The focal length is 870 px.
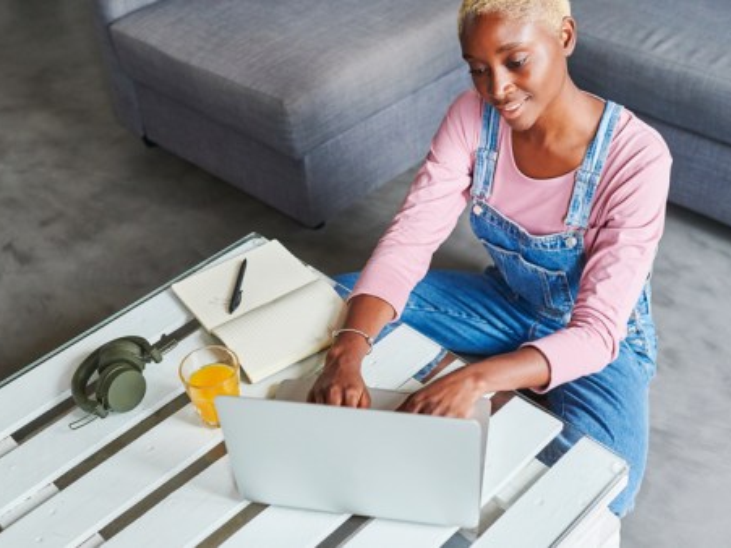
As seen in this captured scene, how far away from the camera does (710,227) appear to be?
208 cm

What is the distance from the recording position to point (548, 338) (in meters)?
1.17

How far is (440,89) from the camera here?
225 cm

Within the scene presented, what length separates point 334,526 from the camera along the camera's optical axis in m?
1.02

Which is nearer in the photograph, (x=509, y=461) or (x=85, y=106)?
(x=509, y=461)

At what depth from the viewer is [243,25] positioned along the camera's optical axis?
213 centimetres

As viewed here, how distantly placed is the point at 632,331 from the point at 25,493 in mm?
925

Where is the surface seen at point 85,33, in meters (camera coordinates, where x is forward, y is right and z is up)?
(3.28, -1.07, 0.92)

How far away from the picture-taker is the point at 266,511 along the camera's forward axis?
1044mm

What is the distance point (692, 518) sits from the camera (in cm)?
148

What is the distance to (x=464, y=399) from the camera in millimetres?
1088

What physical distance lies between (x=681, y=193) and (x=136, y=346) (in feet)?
4.51

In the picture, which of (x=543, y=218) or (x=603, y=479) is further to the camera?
(x=543, y=218)

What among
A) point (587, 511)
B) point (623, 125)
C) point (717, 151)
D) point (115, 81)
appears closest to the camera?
point (587, 511)

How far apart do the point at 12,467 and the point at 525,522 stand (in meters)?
0.66

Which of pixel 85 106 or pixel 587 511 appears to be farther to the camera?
pixel 85 106

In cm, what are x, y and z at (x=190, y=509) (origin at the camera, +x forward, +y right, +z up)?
(106, -21, -29)

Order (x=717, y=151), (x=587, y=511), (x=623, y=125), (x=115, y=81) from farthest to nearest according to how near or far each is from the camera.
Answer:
(x=115, y=81) → (x=717, y=151) → (x=623, y=125) → (x=587, y=511)

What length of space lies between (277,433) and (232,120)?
49.0 inches

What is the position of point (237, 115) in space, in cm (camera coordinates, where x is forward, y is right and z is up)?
(203, -30, 37)

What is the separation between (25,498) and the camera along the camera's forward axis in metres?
1.09

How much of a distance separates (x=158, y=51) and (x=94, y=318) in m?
0.68

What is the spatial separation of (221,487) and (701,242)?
1403 millimetres
